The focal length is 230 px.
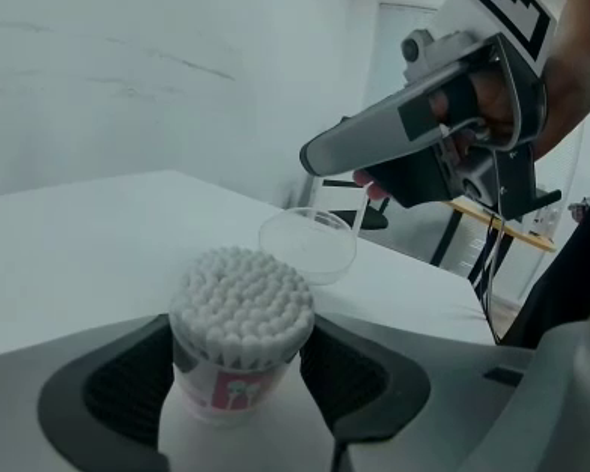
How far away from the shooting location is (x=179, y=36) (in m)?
0.47

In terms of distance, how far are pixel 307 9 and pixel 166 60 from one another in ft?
3.72

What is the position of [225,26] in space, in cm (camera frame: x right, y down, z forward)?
(-21.1, -76.0, 59.1)

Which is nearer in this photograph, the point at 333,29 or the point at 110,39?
the point at 110,39

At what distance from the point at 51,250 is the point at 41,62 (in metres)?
0.46

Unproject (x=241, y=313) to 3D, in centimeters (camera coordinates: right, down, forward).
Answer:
(-1.5, 2.3, 6.4)

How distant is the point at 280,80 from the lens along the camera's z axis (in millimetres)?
1059

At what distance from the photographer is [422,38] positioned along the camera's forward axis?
0.12m

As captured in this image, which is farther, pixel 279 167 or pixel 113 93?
pixel 279 167

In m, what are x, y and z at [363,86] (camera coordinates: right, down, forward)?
(0.709, -1.364, 1.901)

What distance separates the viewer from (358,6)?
1594 millimetres

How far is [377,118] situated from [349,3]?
2.64 metres

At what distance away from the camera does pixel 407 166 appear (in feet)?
0.53

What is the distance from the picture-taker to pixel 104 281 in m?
0.15

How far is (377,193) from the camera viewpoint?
18.7cm

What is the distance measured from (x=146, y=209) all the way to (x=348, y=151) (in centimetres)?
28.3

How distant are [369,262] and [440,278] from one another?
10.9 centimetres

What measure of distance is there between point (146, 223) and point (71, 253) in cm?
10.3

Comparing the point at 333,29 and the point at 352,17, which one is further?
the point at 352,17

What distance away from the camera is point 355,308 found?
0.22 m

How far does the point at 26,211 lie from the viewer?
0.16 m

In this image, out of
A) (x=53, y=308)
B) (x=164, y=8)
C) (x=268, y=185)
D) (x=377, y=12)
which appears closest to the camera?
(x=53, y=308)

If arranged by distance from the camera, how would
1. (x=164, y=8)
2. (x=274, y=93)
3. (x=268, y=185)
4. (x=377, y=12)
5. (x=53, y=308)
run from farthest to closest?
1. (x=377, y=12)
2. (x=268, y=185)
3. (x=274, y=93)
4. (x=164, y=8)
5. (x=53, y=308)
